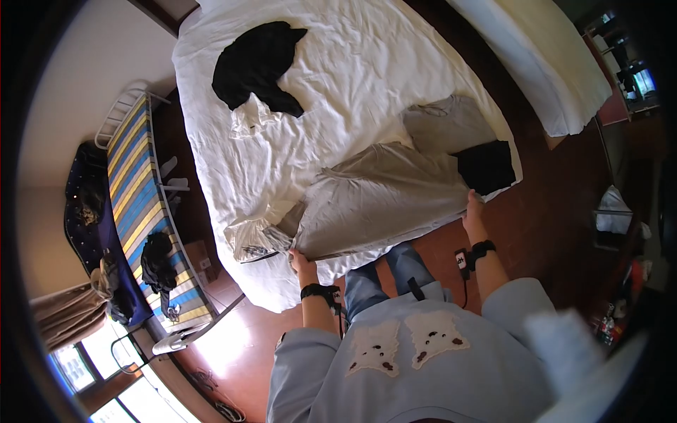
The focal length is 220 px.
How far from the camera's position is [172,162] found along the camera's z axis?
1294 millimetres

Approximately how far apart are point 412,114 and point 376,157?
0.23 meters

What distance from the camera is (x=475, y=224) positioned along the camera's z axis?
0.42 m

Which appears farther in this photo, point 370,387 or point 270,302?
point 270,302

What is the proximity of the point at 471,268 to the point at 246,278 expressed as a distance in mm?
722

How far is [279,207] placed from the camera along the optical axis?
67.5cm

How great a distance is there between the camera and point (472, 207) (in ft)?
1.51

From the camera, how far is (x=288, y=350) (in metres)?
0.29

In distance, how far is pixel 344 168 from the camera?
59.3 centimetres

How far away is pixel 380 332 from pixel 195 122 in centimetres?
100.9

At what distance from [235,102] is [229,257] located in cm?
60.5

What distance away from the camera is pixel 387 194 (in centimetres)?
55.3

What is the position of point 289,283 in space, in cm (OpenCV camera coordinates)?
(-18.8, 25.5, 68.6)

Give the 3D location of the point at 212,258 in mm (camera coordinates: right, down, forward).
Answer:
(-988, 378, 1355)

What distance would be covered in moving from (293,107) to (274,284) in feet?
2.05

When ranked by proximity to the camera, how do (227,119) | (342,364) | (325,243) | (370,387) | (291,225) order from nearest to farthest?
1. (370,387)
2. (342,364)
3. (325,243)
4. (291,225)
5. (227,119)

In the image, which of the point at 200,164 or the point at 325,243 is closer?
the point at 325,243

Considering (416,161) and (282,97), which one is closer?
(416,161)

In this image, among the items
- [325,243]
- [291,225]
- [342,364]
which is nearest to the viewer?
[342,364]

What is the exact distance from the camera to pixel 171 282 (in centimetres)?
94.0

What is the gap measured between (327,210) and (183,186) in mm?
1367

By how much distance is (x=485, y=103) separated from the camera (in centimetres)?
63.3

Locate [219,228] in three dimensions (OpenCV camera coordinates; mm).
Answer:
(-481, 81, 725)
